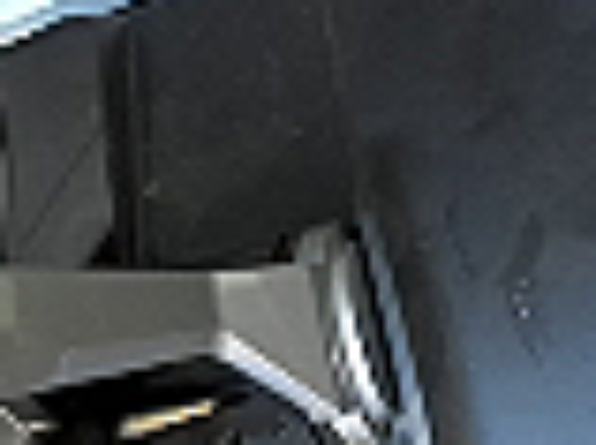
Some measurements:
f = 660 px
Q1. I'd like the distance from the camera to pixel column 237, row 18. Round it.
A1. approximately 21 inches

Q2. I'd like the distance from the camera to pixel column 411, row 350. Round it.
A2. approximately 15 inches

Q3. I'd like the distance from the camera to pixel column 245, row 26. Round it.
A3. approximately 21 inches

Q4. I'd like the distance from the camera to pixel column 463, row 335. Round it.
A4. approximately 15 inches

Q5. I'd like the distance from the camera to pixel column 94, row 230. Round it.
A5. approximately 19 inches

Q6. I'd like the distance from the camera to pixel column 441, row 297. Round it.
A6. approximately 15 inches

